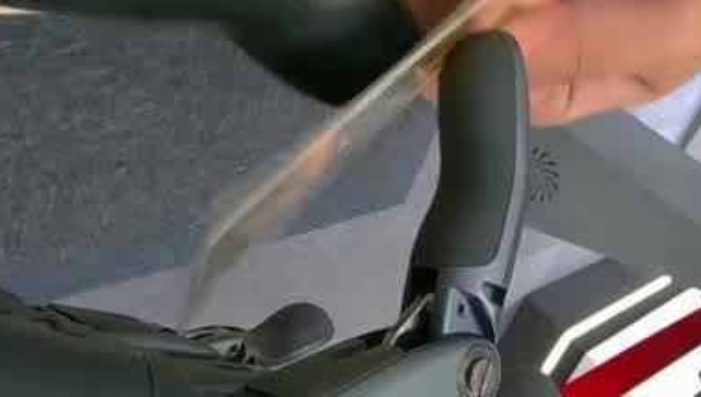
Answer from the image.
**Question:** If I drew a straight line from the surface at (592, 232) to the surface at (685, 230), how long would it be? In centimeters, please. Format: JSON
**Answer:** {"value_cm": 13.2}

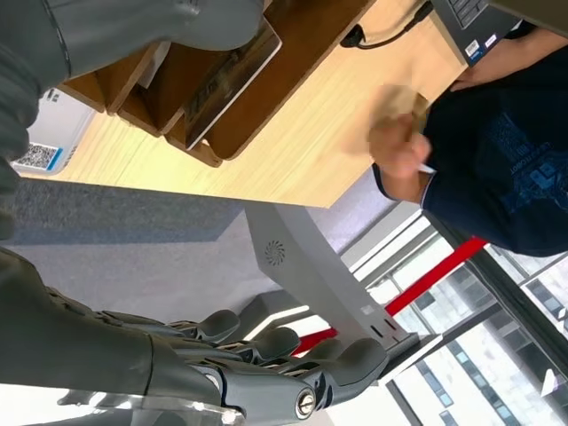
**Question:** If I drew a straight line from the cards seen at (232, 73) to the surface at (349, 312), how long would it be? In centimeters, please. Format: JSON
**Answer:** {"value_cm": 100.8}

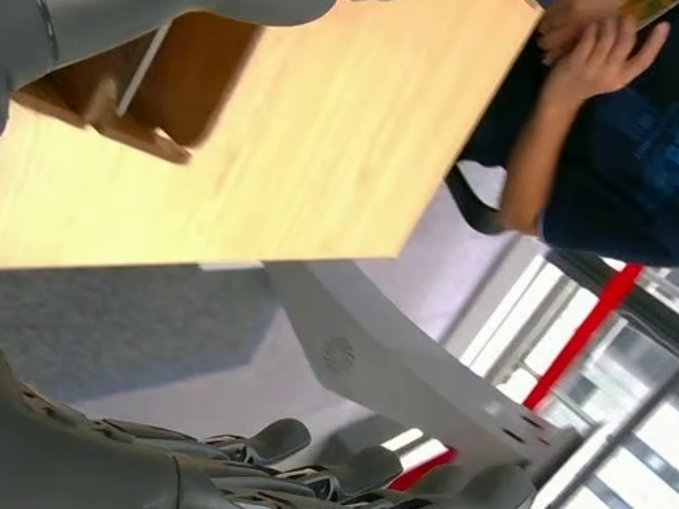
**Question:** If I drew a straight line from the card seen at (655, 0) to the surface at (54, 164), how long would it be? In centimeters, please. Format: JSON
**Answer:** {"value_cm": 61.5}

